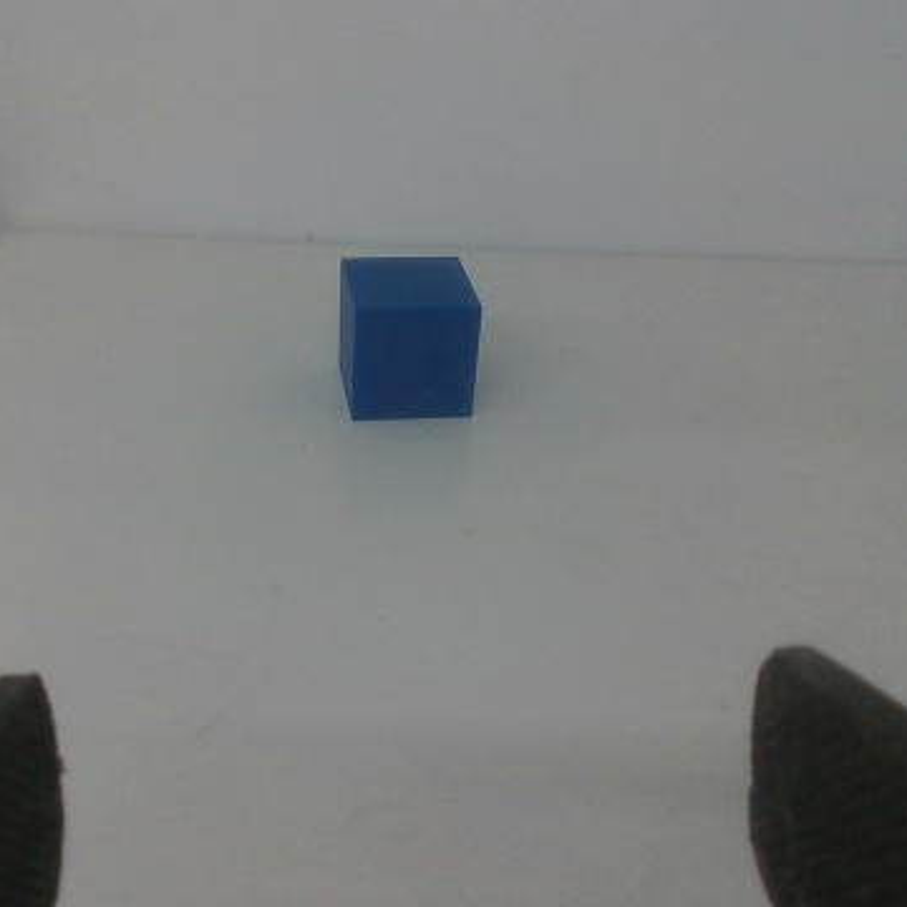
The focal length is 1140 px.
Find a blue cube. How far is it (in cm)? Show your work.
Position in the image: (409, 301)
Opposite edges: (410, 258), (410, 416)
Size in pixels = 416 - 258 = 158 px
Actual size ≈ 6.7 cm
Distance from the camera = focal length · actual size / size in pixels = 1140 · 6.7 / 158 = 48.3 cm
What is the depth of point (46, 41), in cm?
57.7
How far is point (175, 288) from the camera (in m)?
0.584
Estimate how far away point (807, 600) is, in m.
0.382
